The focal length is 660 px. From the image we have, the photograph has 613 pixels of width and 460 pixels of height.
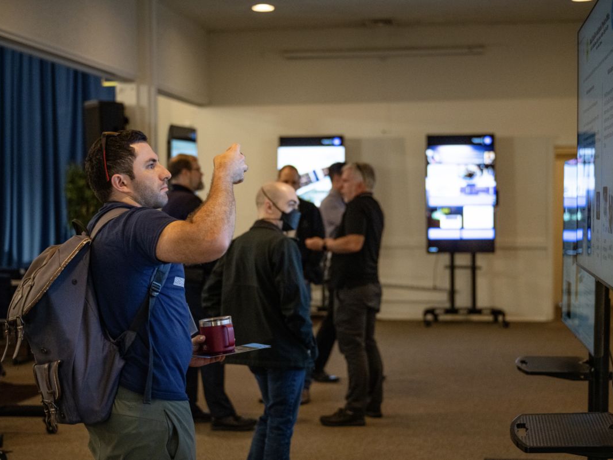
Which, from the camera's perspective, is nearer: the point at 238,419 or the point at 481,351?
the point at 238,419

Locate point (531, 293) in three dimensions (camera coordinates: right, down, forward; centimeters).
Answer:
(264, 74, 777)

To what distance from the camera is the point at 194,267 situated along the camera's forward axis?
13.6ft

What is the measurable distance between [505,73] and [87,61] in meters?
4.84

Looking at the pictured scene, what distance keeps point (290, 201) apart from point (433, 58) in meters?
5.40

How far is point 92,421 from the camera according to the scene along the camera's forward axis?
1615 mm

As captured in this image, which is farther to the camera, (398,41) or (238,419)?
(398,41)

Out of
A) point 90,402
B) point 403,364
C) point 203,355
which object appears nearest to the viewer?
point 90,402

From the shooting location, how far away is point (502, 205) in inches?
307

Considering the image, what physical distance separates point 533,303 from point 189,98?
15.3 feet

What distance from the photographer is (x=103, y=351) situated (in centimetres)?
163

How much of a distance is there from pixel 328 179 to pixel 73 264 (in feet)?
20.5

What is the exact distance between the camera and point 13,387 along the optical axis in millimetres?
5013

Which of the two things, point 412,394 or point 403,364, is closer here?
point 412,394

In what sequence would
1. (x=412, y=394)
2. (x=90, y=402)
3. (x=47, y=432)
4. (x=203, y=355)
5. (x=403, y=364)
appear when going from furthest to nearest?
(x=403, y=364) → (x=412, y=394) → (x=47, y=432) → (x=203, y=355) → (x=90, y=402)

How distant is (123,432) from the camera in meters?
1.66

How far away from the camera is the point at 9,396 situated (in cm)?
477

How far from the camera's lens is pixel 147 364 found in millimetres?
1687

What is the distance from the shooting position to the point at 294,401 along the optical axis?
9.23ft

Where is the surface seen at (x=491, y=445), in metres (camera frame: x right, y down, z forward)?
(1.04, 1.21, 3.70)

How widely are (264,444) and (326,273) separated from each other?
16.4 ft

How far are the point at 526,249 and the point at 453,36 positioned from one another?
2646mm

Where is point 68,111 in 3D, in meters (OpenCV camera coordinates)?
(-2.93, -1.46, 8.07)
